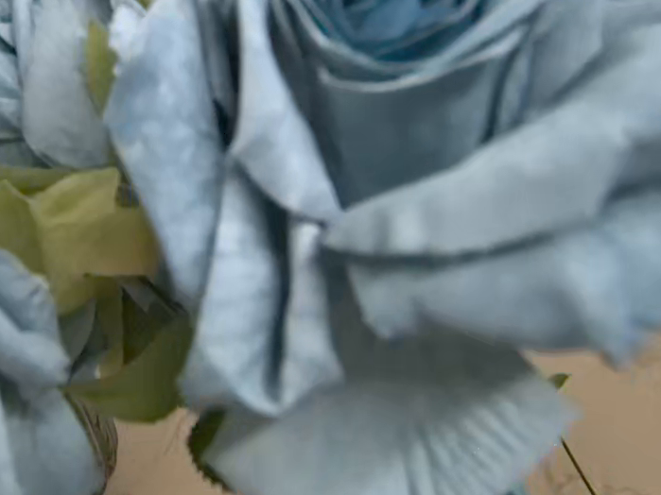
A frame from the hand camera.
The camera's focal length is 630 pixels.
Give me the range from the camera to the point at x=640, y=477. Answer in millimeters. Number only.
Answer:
494
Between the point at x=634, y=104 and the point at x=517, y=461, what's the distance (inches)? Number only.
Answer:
1.6
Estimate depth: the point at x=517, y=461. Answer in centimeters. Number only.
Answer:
8.6
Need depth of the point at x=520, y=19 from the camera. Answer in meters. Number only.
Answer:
0.075
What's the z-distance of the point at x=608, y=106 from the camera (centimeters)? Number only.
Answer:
7.3
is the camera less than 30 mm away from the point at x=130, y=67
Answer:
No.
